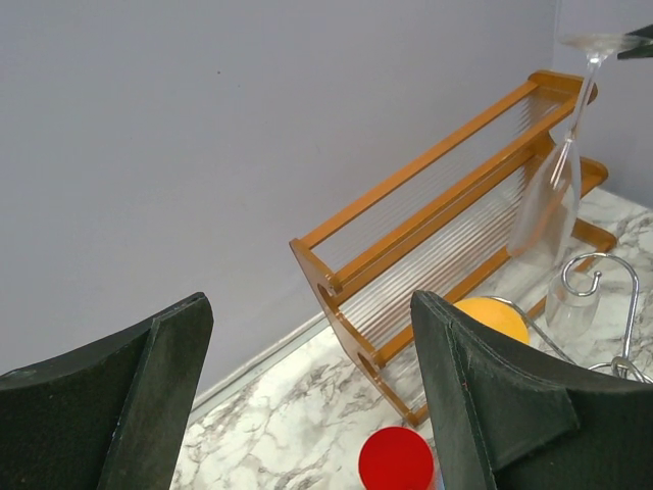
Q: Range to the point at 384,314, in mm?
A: 760 millimetres, roughly.
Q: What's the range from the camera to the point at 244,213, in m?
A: I'd say 0.620 metres.
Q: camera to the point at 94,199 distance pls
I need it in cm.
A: About 49.7 centimetres from the camera.
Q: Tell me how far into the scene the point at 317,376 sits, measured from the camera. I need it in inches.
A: It's 28.6 inches away.
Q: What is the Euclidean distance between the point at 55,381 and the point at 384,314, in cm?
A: Somewhere around 71.5 centimetres.
